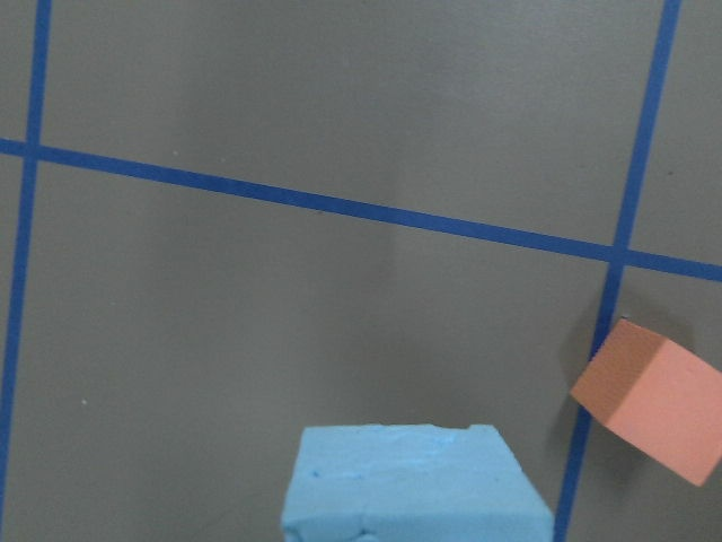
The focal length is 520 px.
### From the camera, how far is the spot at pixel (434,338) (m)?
Roughly 0.345 metres

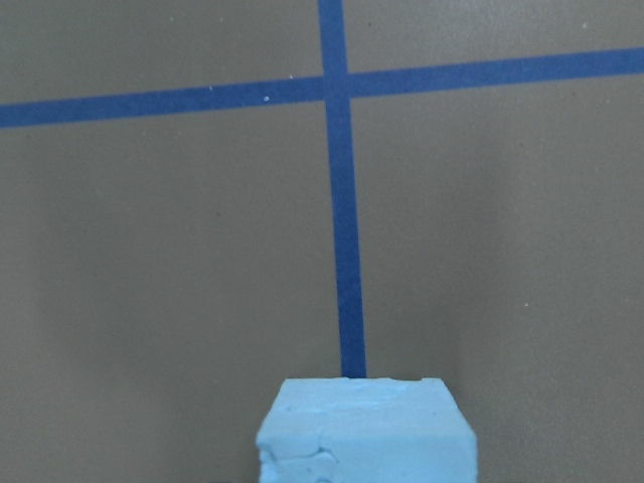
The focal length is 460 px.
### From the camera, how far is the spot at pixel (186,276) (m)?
Roughly 0.192 metres

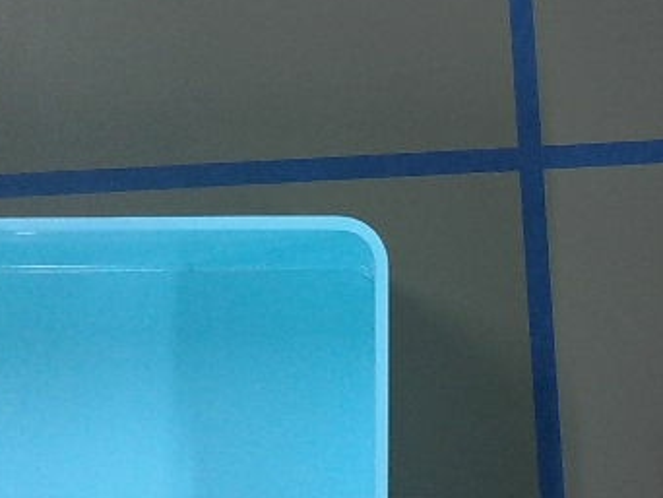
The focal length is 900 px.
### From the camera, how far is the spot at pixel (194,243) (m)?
Roughly 0.330 metres

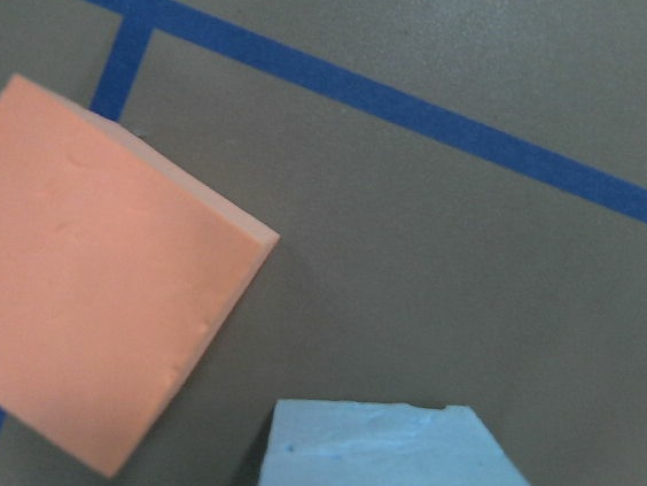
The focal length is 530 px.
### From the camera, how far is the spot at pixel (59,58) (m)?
Roughly 0.164 metres

